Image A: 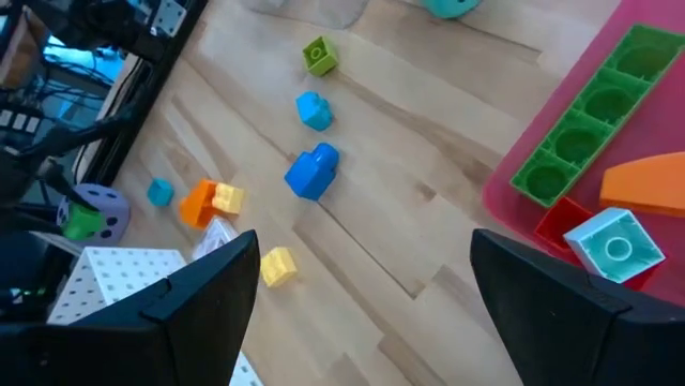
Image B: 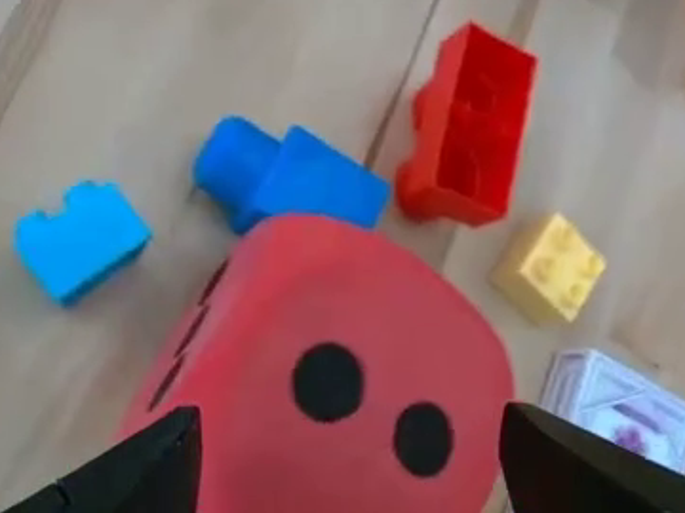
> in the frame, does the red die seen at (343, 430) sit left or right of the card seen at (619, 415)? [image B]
Left
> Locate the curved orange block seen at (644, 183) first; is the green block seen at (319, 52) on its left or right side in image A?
Left
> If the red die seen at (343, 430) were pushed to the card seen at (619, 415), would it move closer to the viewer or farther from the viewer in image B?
Farther
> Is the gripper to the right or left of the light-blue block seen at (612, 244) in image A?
Left
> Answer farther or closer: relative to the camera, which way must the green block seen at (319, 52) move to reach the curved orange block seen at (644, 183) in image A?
Closer
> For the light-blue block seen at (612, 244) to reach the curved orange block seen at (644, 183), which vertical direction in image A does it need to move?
Up
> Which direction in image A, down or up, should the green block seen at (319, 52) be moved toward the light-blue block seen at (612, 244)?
Down
